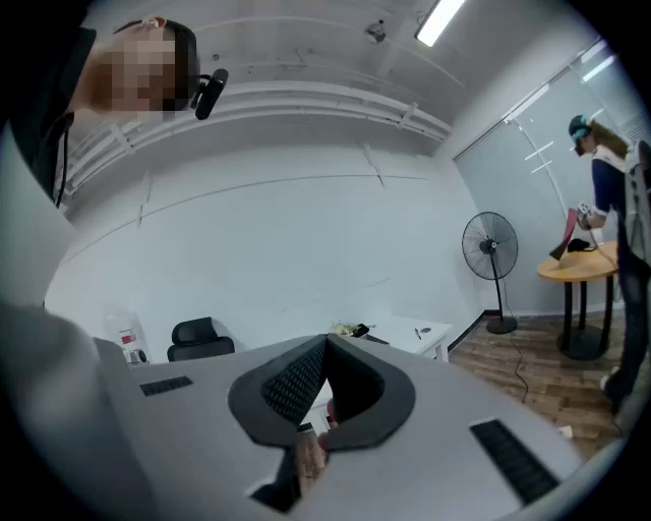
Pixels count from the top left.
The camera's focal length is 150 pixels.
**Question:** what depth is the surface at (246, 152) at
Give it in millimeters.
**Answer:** 1272 mm.

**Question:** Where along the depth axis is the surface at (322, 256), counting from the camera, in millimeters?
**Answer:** 1235 mm.

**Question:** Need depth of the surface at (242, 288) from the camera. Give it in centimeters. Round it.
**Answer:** 103 cm.

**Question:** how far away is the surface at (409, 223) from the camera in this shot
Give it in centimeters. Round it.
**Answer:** 156 cm.

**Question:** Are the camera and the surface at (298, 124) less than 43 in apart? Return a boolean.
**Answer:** False

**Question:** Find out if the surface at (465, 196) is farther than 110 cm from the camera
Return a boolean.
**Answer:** True

